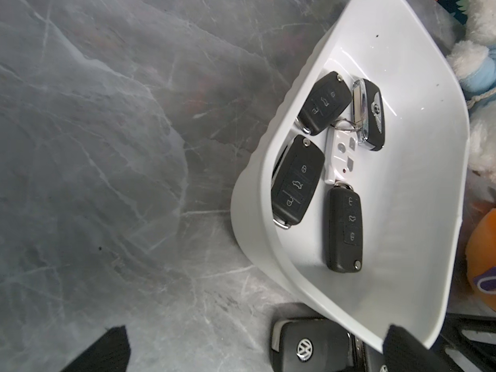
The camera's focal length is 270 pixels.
Operator: Where does the black car key at (328, 99) sit laterally compared with the fingertips?
Robot: 57 mm right
Operator: Please tell me how far I should go up or down in the gripper frame to center on the black car key at (328, 99).
Robot: 50 mm up
Operator: Say the move that gets the fingers lined up with the white storage box at (378, 45).
Robot: 112 mm right, 88 mm up
Operator: Is the black car key at (328, 99) beyond where the jaws end up after a 100 mm advance along their pointing direction?
Robot: Yes
Operator: What is the depth gap between the gripper fingertips and the white storage box at (378, 45), along the approach direction only?
Robot: 221 mm
